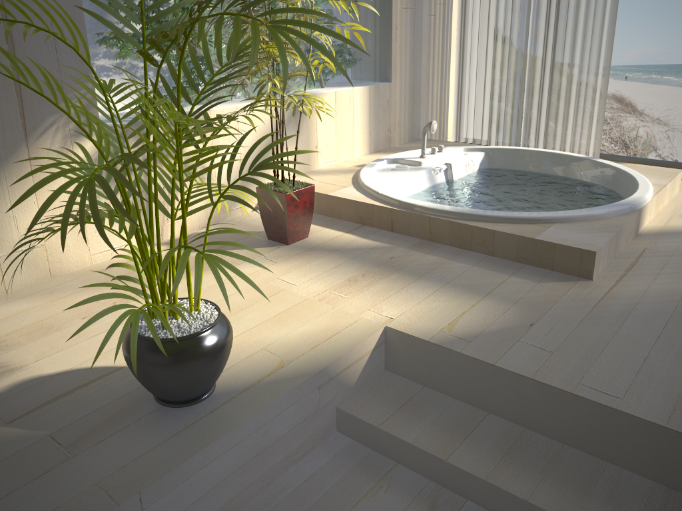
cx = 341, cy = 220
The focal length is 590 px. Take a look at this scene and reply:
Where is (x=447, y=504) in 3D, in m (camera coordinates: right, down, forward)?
(0.29, 0.78, 1.63)

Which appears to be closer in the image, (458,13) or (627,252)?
(627,252)

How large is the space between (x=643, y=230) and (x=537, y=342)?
134 centimetres

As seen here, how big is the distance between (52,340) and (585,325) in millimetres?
1815

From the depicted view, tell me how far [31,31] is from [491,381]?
82.6 inches

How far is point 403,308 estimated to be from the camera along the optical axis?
7.10ft

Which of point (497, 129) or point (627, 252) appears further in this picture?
point (497, 129)

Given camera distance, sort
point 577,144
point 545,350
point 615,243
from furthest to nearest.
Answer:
point 577,144 → point 615,243 → point 545,350

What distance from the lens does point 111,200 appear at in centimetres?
114

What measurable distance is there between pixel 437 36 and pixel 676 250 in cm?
255

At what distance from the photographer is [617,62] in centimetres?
1281

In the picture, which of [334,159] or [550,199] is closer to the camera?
[550,199]

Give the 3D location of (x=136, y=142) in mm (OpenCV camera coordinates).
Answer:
(-547, -208, 1579)

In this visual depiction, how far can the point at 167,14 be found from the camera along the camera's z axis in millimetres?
1477

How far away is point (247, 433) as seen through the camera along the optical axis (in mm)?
1586

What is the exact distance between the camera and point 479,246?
8.70ft

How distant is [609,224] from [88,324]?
221 cm

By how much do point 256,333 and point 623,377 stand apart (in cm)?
115

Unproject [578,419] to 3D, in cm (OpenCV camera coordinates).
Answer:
(67, 56, 166)

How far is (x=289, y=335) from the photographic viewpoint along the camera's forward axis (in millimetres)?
1998

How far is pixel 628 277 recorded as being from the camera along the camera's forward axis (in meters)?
2.38

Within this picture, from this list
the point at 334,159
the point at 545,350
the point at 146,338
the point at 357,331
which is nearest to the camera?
the point at 146,338

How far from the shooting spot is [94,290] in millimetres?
2363
